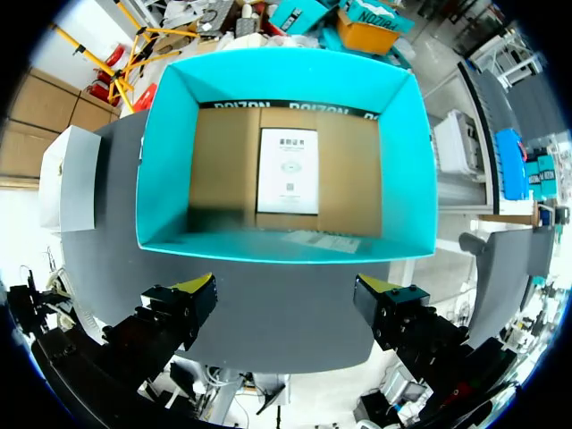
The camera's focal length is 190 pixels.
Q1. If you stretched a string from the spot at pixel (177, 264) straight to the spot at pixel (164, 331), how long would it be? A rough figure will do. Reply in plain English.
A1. 0.36 metres or so.

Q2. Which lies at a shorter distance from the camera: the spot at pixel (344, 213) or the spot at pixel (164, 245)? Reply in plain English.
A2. That would be the spot at pixel (164, 245).

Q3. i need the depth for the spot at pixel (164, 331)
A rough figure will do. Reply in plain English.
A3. Estimated at 0.05 metres.

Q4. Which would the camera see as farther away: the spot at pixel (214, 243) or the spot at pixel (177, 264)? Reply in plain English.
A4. I think the spot at pixel (177, 264).

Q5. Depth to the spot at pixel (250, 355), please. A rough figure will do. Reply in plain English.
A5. Depth: 0.35 metres.

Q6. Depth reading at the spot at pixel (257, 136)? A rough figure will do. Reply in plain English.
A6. The spot at pixel (257, 136) sits about 0.34 metres away.

